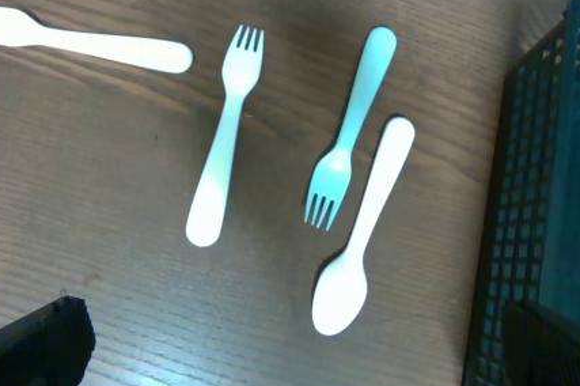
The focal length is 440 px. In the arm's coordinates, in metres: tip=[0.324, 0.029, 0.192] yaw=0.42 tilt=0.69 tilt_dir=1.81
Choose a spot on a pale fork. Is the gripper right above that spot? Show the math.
Pale fork: at (224, 139)
Spot straight below the gripper: (244, 282)
Offset right in the picture ≈ -0.016 m
Offset up in the picture ≈ 0.096 m
Picture right, in the arm's axes = (cos(yaw), sin(yaw)) = (cos(0.42), sin(0.42)) = (0.913, 0.408)
Picture up, in the arm's axes = (-sin(yaw), cos(yaw)) = (-0.408, 0.913)
Move = offset right × picture right + offset up × picture up = -0.016 × (0.913, 0.408) + 0.096 × (-0.408, 0.913) = (-0.054, 0.081) m
Target = tip + move = (0.324, 0.029) + (-0.054, 0.081) = (0.270, 0.110) m
Length of the move = √((-0.054)² + 0.081²) = 0.097 m
Lined up (within 0.02 m)? 0.097 ≥ 0.02, so no
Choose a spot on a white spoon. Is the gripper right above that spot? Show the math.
White spoon: at (363, 227)
Spot straight below the gripper: (244, 282)
Offset right in the picture ≈ 0.081 m
Offset up in the picture ≈ 0.037 m
Picture right, in the arm's axes = (cos(yaw), sin(yaw)) = (cos(0.42), sin(0.42)) = (0.913, 0.408)
Picture up, in the arm's axes = (-sin(yaw), cos(yaw)) = (-0.408, 0.913)
Move = offset right × picture right + offset up × picture up = 0.081 × (0.913, 0.408) + 0.037 × (-0.408, 0.913) = (0.059, 0.067) m
Target = tip + move = (0.324, 0.029) + (0.059, 0.067) = (0.383, 0.096) m
Length of the move = √(0.059² + 0.067²) = 0.089 m
Lined up (within 0.02 m)? 0.089 ≥ 0.02, so no
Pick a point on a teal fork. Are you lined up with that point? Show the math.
Teal fork: at (349, 125)
Spot straight below the gripper: (244, 282)
Offset right in the picture ≈ 0.072 m
Offset up in the picture ≈ 0.109 m
Picture right, in the arm's axes = (cos(yaw), sin(yaw)) = (cos(0.42), sin(0.42)) = (0.913, 0.408)
Picture up, in the arm's axes = (-sin(yaw), cos(yaw)) = (-0.408, 0.913)
Move = offset right × picture right + offset up × picture up = 0.072 × (0.913, 0.408) + 0.109 × (-0.408, 0.913) = (0.021, 0.129) m
Target = tip + move = (0.324, 0.029) + (0.021, 0.129) = (0.345, 0.158) m
Length of the move = √(0.021² + 0.129²) = 0.131 m
Lined up (within 0.02 m)? 0.131 ≥ 0.02, so no
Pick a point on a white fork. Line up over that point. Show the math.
White fork: at (71, 37)
Spot straight below the gripper: (244, 282)
Offset right in the picture ≈ -0.125 m
Offset up in the picture ≈ 0.164 m
Picture right, in the arm's axes = (cos(yaw), sin(yaw)) = (cos(0.42), sin(0.42)) = (0.913, 0.408)
Picture up, in the arm's axes = (-sin(yaw), cos(yaw)) = (-0.408, 0.913)
Move = offset right × picture right + offset up × picture up = -0.125 × (0.913, 0.408) + 0.164 × (-0.408, 0.913) = (-0.181, 0.099) m
Target = tip + move = (0.324, 0.029) + (-0.181, 0.099) = (0.143, 0.128) m
Length of the move = √((-0.181)² + 0.099²) = 0.206 m
Already lined up (within 0.02 m)? 0.206 ≥ 0.02, so no
